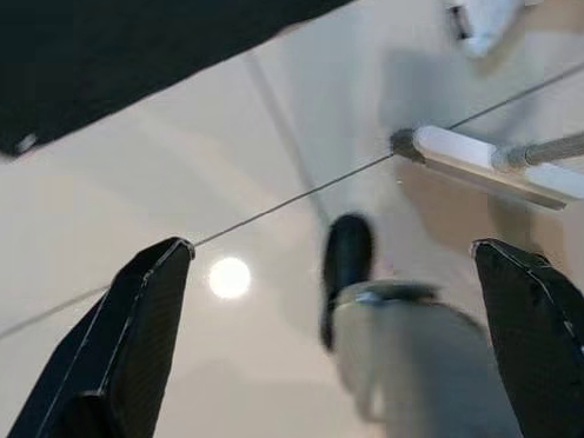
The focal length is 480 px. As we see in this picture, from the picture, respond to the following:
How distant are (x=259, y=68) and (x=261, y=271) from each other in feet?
0.98

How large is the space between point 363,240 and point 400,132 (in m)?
0.17

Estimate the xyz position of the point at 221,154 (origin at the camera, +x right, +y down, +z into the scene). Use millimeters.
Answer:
(-103, -95, 705)

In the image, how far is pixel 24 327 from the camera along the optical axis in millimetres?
733

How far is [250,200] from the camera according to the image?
70.6cm

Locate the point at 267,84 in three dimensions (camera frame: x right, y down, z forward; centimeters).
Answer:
(-3.6, -19.9, 69.6)

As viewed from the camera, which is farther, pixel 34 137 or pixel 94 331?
pixel 34 137

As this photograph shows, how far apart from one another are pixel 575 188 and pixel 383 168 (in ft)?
0.83

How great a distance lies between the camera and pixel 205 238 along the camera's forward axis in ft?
2.34

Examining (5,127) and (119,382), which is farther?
(5,127)

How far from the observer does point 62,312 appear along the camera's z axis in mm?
728

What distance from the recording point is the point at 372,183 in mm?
694

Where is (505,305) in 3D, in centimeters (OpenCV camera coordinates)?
(4.4, 1.8, 9.8)

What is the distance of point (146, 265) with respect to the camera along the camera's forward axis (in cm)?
9.3

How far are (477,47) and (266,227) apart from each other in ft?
1.32

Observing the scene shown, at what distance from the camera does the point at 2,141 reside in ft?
2.37

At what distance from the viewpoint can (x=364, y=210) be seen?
697 millimetres

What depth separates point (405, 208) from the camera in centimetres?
69.3

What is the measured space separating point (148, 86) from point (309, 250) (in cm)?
33.9

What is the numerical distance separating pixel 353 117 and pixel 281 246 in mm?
216

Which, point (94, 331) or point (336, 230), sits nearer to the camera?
point (94, 331)
